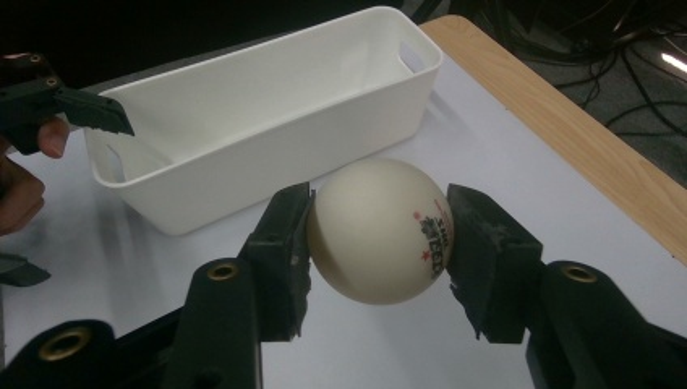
How far back from the lens is the spot at pixel (52, 265) (m)? No need to be exact. Format: JSON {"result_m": 0.30}
which one closer to camera, the spot at pixel (114, 227) or the spot at pixel (564, 78)? Format: JSON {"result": "spot at pixel (114, 227)"}
Where in the image do you see the bin, and how far from the camera (in m)? Format: JSON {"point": [268, 114], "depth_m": 0.36}
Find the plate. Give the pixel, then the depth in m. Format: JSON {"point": null, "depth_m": null}
